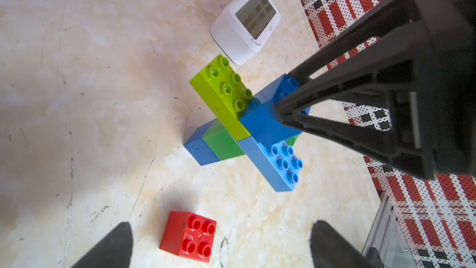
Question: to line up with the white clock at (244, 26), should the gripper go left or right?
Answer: right

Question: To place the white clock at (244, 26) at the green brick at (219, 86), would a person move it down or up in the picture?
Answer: down

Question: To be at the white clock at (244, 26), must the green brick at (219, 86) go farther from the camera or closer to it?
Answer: farther

